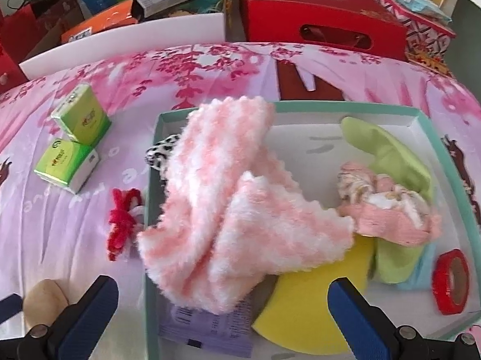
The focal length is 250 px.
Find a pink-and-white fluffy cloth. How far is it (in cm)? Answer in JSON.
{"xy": [235, 223], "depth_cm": 13.2}
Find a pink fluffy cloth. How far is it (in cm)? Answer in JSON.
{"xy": [388, 211], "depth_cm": 12.1}
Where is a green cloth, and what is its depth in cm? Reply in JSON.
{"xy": [395, 160], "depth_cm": 17.7}
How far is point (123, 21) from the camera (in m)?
0.300
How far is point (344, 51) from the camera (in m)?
0.308
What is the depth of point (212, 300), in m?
0.138
